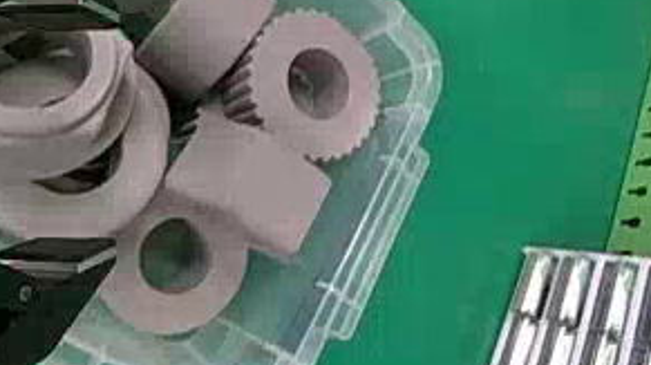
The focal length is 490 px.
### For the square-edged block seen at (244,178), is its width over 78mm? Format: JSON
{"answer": false}

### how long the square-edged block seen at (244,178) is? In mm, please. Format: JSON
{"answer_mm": 84}

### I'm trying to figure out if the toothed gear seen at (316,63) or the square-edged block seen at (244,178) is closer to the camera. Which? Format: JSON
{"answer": "square-edged block"}

